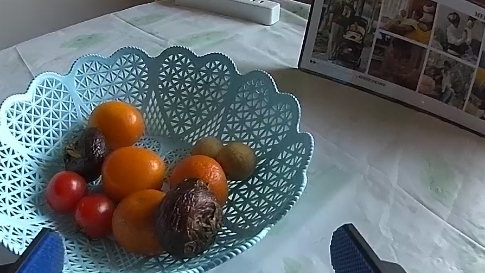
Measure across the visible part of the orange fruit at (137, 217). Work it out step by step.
Physical span: about 3.5 cm
Endpoints: (135, 253), (139, 190)
Apparent span = sqrt((139 - 135)^2 + (253 - 190)^2) = 63 px
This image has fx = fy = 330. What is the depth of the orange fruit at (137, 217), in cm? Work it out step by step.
Distance = focal length * physical span / apparent span = 330 * 3.5 / 63 = 18.3 cm
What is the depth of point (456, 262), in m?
0.175
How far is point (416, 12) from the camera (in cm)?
29.6
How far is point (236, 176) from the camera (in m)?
0.215
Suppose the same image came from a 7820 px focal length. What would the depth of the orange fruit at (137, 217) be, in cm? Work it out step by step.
Distance = focal length * physical span / apparent span = 7820 * 3.5 / 63 = 434.4 cm
